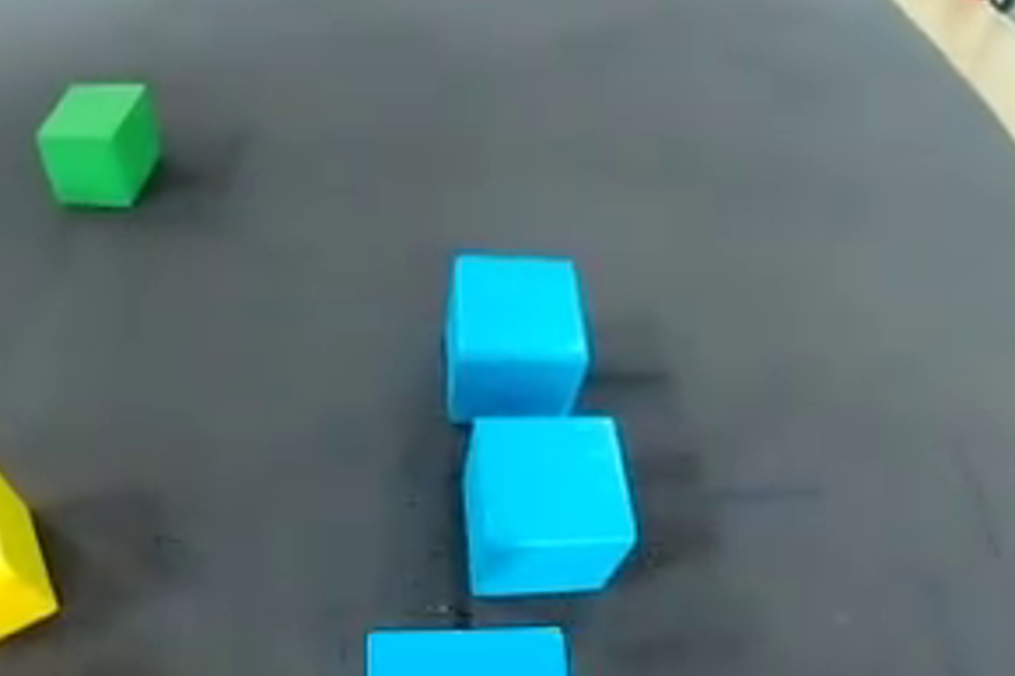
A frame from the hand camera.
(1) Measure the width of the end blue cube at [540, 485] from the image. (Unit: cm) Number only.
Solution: 3.3
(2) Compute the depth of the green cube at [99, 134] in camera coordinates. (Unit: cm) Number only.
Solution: 18.8
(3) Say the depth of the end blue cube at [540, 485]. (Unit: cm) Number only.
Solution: 14.6
